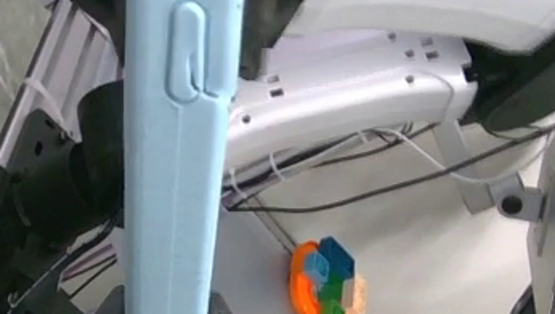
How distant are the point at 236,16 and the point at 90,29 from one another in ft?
2.261

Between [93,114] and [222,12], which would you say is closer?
[222,12]

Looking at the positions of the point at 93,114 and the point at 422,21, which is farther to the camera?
the point at 93,114

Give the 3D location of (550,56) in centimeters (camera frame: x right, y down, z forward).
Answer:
(16.0, -5.8, 43.4)

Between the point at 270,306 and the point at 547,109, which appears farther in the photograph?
the point at 270,306

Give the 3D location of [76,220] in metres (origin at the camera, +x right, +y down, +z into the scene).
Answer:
(-0.142, 0.044, 0.474)

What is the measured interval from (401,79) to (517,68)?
0.228 feet

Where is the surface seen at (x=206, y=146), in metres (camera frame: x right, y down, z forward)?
(-0.009, -0.001, 0.081)

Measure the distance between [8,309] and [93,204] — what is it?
91 mm

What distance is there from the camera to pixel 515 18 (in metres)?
0.409

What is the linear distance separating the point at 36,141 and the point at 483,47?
0.341 metres

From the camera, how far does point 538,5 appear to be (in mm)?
403

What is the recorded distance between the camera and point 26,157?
52.7 cm

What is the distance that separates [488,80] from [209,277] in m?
0.402

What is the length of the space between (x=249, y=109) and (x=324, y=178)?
407 mm

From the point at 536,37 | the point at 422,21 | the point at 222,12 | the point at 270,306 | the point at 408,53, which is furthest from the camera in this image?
the point at 270,306

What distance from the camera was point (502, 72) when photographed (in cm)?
45.8

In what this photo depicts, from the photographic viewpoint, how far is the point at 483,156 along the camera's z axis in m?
0.829

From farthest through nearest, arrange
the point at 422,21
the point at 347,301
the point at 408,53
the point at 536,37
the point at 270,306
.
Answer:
1. the point at 347,301
2. the point at 270,306
3. the point at 408,53
4. the point at 536,37
5. the point at 422,21

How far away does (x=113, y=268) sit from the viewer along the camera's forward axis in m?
0.570

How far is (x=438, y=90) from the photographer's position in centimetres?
46.1

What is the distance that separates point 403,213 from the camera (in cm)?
113.1

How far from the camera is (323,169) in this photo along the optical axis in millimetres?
832
